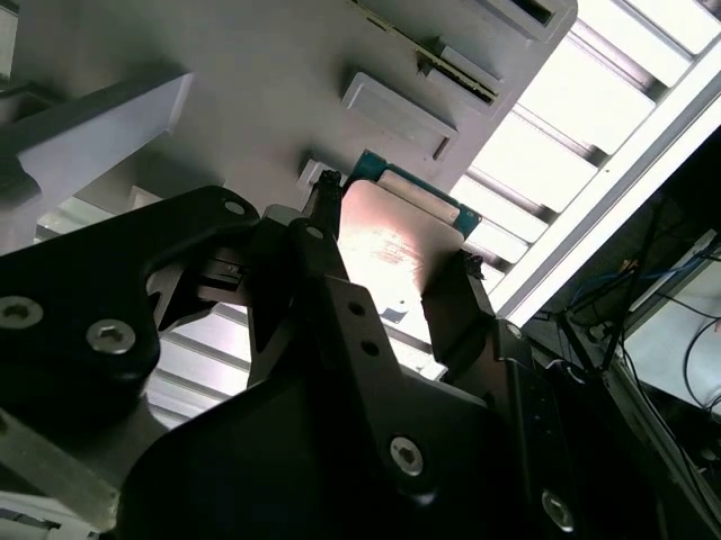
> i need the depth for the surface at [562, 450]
7.9 cm
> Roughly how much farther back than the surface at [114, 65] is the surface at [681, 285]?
91.3 cm
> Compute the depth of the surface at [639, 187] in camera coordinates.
24.7 cm
